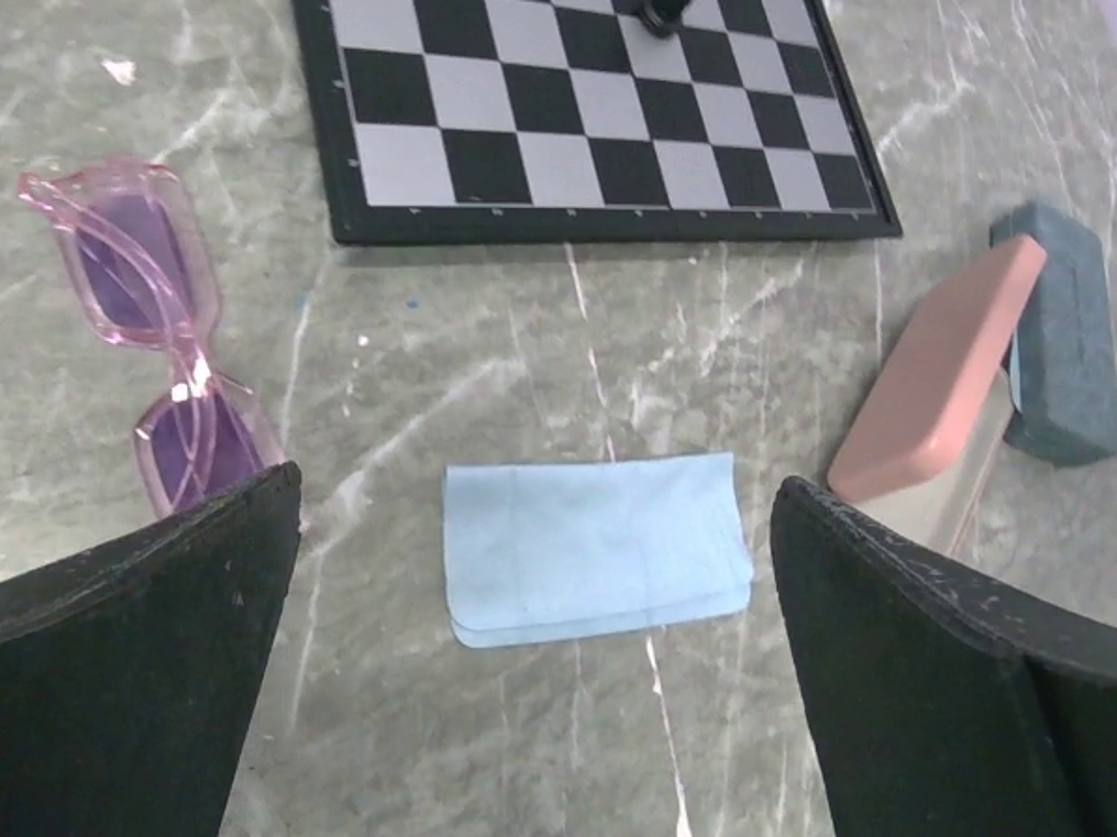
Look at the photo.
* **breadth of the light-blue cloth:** 67 mm
